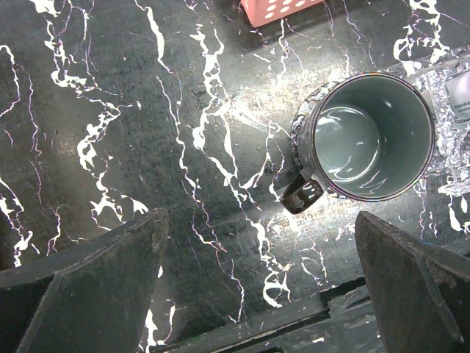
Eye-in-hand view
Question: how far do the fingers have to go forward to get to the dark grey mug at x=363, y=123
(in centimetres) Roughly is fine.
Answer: ~15 centimetres

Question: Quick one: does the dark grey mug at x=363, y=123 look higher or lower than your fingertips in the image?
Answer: higher

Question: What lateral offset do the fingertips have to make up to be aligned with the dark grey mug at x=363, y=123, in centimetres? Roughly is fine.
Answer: 9 centimetres right

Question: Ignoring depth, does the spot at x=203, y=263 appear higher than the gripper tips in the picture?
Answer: no

